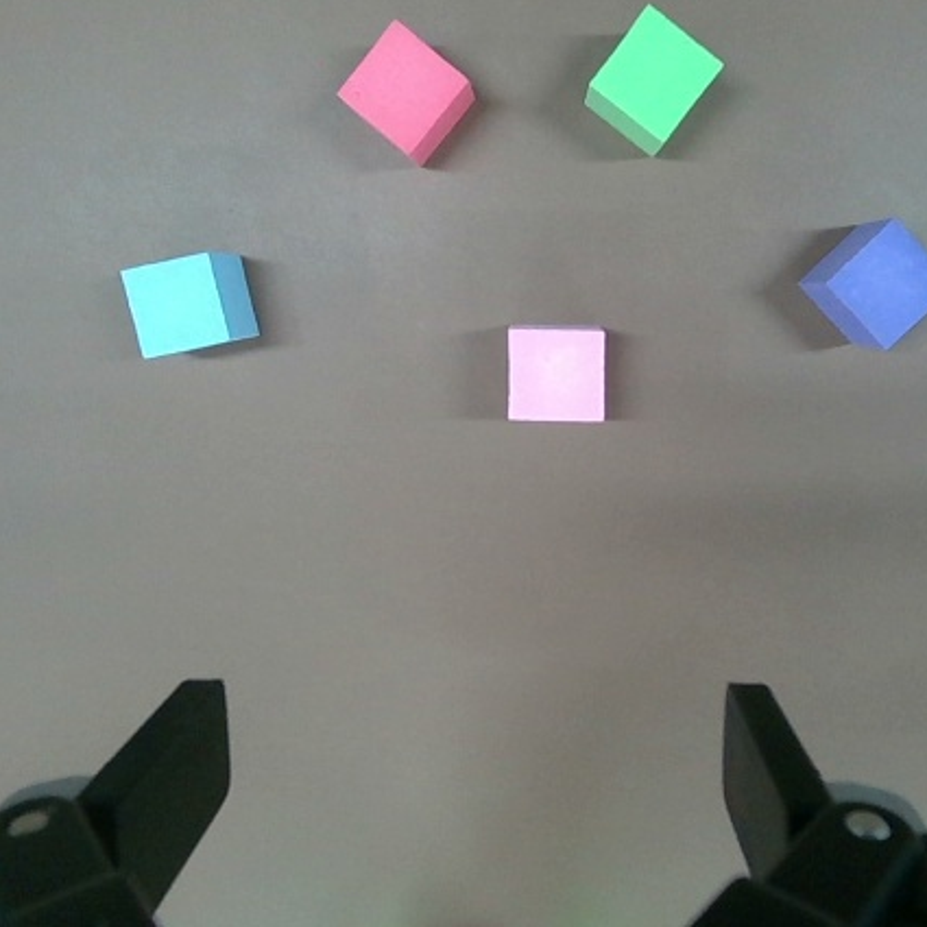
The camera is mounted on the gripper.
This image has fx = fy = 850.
- Is it accurate to tell a viewer of this photo that the pink block at (406,92) sits on the left side of the light blue block at (188,304)?
(a) no
(b) yes
- a
- When pixel columns are numbered from the right, which object has the smaller column index, the light blue block at (188,304) or the pink block at (406,92)?
(a) the pink block
(b) the light blue block
- a
